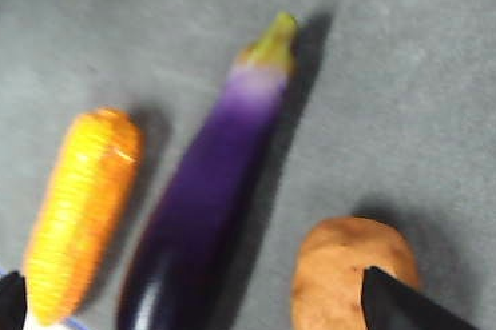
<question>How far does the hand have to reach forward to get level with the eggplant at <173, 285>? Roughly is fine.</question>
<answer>15 cm</answer>
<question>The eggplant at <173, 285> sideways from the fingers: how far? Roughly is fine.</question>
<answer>left: 1 cm</answer>
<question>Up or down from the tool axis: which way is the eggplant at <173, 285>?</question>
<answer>down</answer>
